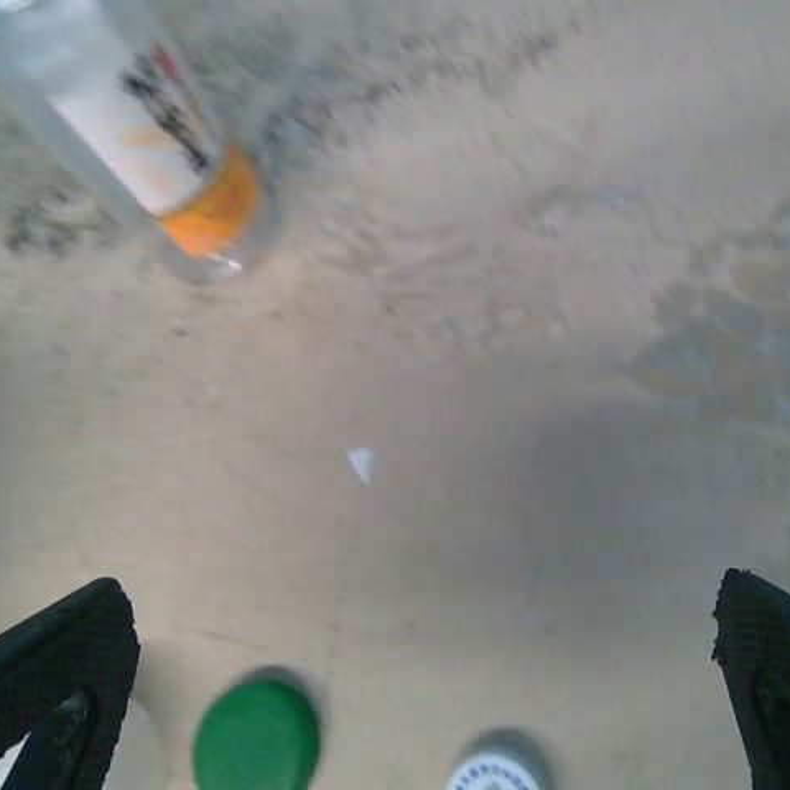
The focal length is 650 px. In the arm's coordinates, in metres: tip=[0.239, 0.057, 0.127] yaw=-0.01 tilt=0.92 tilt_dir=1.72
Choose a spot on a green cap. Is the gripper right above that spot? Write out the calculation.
Green cap: pixel (255, 738)
Where the gripper would land: (504, 647)
Offset right in the image ~ -0.079 m
Offset up in the image ~ -0.027 m
Image right, in the arm's axes = (cos(yaw), sin(yaw)) = (cos(-0.01), sin(-0.01)) = (1.000, -0.010)
Image up, in the arm's axes = (-sin(yaw), cos(yaw)) = (0.010, 1.000)
Move = offset right * image right + offset up * image up = -0.079 * (1.000, -0.010) + (-0.027) * (0.010, 1.000) = (-0.079, -0.026) m
New position = tip + move = (0.239, 0.057) + (-0.079, -0.026) = (0.160, 0.031) m
Distance to move = sqrt((-0.079)**2 + (-0.026)**2) = 0.083 m
Lined up (within 0.02 m)? 0.083 >= 0.02, so no
